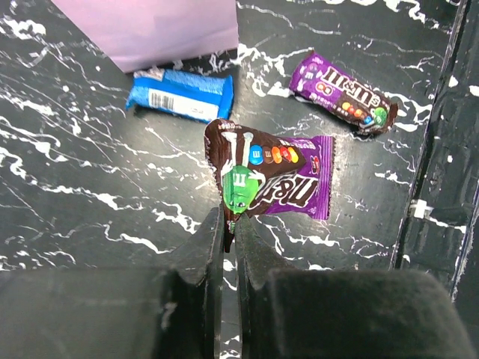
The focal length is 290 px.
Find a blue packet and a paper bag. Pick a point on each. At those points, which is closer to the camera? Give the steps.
Blue packet: pixel (193, 96), depth ≈ 34.0 cm
Paper bag: pixel (144, 34), depth ≈ 29.6 cm
Comparison: 29.6 < 34.0
Answer: paper bag
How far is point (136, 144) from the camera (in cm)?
36.2
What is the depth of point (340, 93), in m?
0.33
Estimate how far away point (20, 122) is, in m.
0.37
